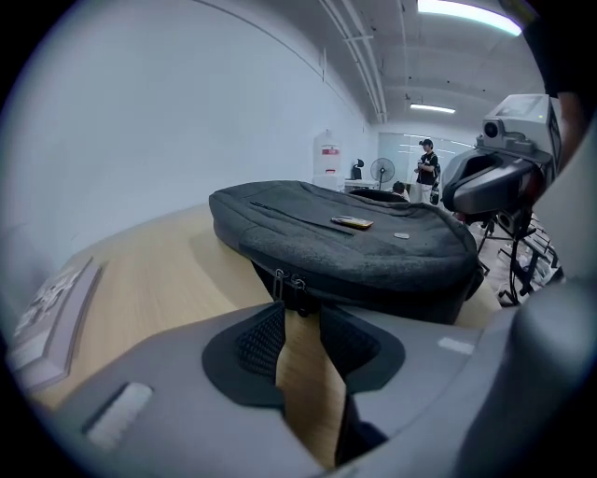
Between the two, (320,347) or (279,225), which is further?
(279,225)

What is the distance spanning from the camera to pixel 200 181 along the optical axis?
590 mm

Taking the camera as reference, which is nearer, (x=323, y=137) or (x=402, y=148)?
(x=323, y=137)

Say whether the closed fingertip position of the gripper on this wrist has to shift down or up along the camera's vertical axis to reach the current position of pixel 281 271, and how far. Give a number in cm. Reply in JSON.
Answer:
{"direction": "up", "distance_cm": 2.5}

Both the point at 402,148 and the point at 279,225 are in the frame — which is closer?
the point at 279,225

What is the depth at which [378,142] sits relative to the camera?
10.800 feet

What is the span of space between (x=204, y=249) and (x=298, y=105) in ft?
4.650

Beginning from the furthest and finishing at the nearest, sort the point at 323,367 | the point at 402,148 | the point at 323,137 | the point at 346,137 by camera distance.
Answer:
the point at 402,148, the point at 346,137, the point at 323,137, the point at 323,367

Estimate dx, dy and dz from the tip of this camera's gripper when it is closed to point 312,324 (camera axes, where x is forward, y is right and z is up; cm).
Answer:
(-0.1, 0.3, -2.2)

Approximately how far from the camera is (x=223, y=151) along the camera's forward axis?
2.101ft

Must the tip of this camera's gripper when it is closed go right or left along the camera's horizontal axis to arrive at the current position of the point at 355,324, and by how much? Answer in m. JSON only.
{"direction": "right", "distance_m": 0.020}

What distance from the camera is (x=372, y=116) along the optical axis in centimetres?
303.0

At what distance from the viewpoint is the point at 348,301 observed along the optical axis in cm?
9.3

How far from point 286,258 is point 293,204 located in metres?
0.164

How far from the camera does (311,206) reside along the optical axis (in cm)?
25.7

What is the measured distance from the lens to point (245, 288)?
14.9 centimetres

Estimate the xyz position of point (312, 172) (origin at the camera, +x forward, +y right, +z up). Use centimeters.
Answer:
(142.3, 13.2, 68.7)

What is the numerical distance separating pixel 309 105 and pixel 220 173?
45.74 inches

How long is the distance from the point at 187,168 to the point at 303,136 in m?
1.040

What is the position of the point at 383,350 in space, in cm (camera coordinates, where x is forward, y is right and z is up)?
(4.1, 3.2, -4.4)

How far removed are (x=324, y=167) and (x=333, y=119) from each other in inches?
34.62

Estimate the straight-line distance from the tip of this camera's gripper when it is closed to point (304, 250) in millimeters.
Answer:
43

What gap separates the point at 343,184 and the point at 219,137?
1.313 metres

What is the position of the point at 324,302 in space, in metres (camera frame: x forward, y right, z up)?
(0.095, 0.017, -0.047)

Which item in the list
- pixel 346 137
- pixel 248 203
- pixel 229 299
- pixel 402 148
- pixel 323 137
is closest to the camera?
pixel 229 299

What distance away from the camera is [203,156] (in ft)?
1.853

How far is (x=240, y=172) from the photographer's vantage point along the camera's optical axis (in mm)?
764
